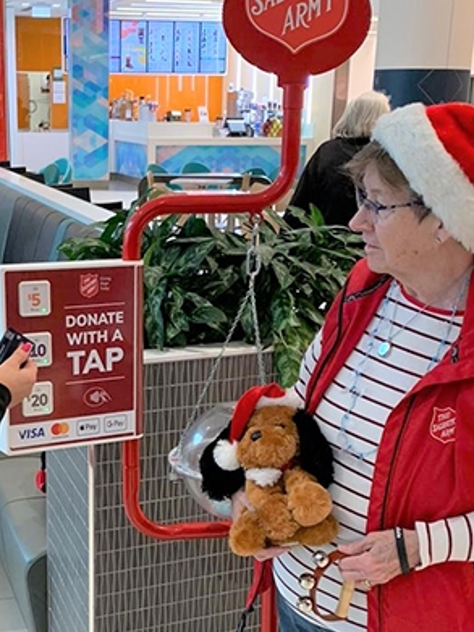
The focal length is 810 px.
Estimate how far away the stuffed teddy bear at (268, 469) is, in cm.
140.4
